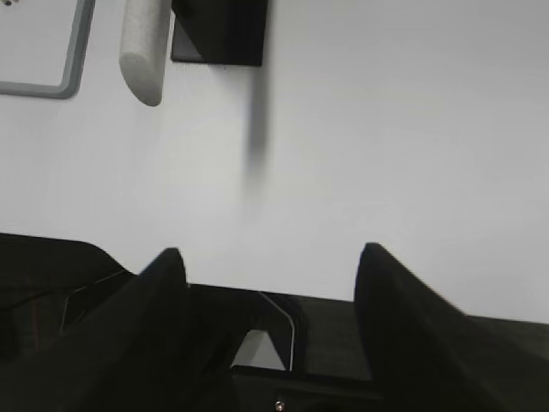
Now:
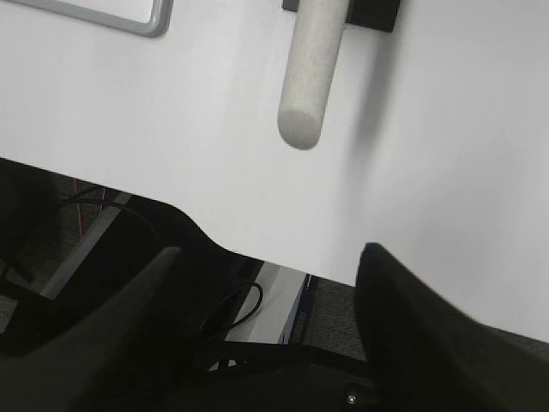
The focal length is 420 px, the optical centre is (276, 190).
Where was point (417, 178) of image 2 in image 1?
[307, 180]
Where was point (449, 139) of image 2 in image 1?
[327, 142]
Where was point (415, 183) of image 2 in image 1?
[306, 185]
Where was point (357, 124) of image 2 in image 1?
[246, 142]
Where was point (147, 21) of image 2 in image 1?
[58, 83]
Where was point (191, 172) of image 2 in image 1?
[101, 210]
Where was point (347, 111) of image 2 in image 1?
[236, 132]
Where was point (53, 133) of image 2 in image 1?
out of view
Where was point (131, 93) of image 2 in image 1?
[45, 148]
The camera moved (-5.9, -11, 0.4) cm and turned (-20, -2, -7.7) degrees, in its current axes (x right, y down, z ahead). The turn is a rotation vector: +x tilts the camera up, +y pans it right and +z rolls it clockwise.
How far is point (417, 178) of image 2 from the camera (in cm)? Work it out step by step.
In image 1: (307, 180)
Lens distortion: small
Corrected for the turn = (307, 180) rotated by (20, 2, 7.7) degrees = (336, 32)
Disparity in y = 32 - 178 = -146 px
Pixels from centre = 32 - 190 = -158 px
Depth = (focal length × move down - pixels from centre × move ahead) / disparity = (420 × (-11) - (-158) × 0.4) / (-146) = (-4620 - (-63.2)) / (-146) = -4556.8 / (-146) = 31.2 cm
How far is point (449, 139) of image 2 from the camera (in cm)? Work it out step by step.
In image 1: (327, 142)
Lens distortion: small
Corrected for the turn = (327, 142) rotated by (20, 2, 7.7) degrees = (366, -10)
Disparity in y = -10 - 139 = -149 px
Pixels from centre = -10 - 190 = -200 px
Depth = (focal length × move down - pixels from centre × move ahead) / disparity = (420 × (-11) - (-200) × 0.4) / (-149) = (-4620 - (-80)) / (-149) = -4540 / (-149) = 30.5 cm
